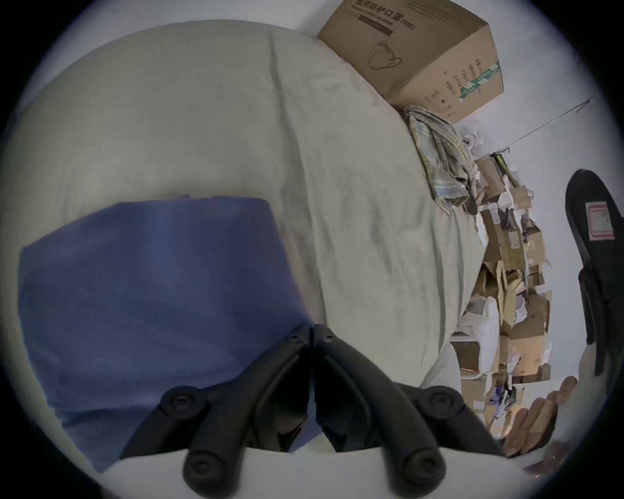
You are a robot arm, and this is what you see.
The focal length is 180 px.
<question>Find the depth of the shirt at (152, 287).
(1) 4 centimeters (2) 9 centimeters</question>
<answer>(2)</answer>
<question>Estimate the distance between the camera and pixel (408, 215).
(1) 15 centimeters (2) 25 centimeters (3) 42 centimeters</question>
<answer>(2)</answer>
<question>Does pixel (398, 169) or pixel (392, 297) sit farther from the camera?
(1) pixel (392, 297) (2) pixel (398, 169)</question>
<answer>(2)</answer>
